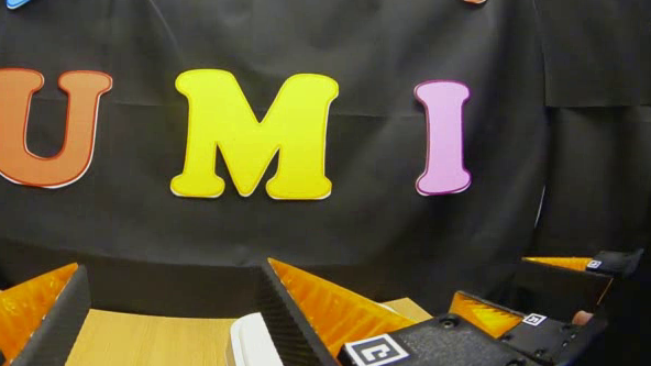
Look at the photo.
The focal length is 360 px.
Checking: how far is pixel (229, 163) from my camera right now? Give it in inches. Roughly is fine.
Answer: 26
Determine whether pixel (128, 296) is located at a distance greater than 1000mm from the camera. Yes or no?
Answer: no
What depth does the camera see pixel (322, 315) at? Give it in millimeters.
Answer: 112
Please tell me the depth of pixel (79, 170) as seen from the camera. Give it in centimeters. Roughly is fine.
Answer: 56
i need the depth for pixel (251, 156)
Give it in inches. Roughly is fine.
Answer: 26
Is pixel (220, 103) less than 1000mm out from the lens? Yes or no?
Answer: yes
